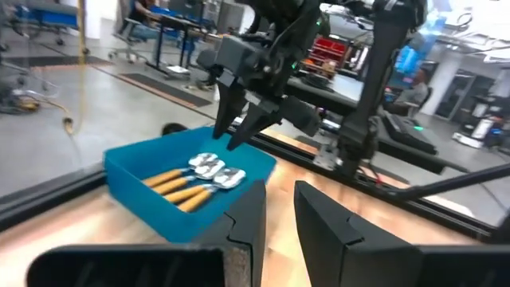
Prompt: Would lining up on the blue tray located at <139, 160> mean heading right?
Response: No

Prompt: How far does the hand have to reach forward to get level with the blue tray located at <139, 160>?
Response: ~30.4 cm

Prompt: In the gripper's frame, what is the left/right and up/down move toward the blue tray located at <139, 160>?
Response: 21.2 cm to the left, then 11.7 cm down

